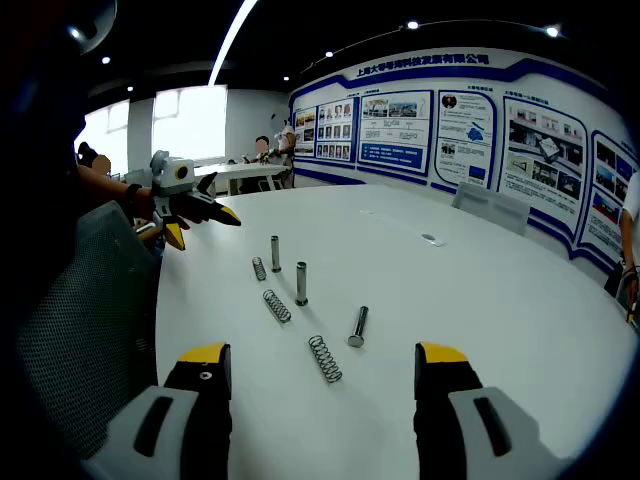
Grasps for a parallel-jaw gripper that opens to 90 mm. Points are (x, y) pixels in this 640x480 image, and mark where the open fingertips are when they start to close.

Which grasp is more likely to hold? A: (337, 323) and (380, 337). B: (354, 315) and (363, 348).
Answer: A

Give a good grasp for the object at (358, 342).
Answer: [[347, 322], [373, 329]]

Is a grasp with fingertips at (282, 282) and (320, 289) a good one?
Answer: Yes

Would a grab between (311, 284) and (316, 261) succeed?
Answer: No

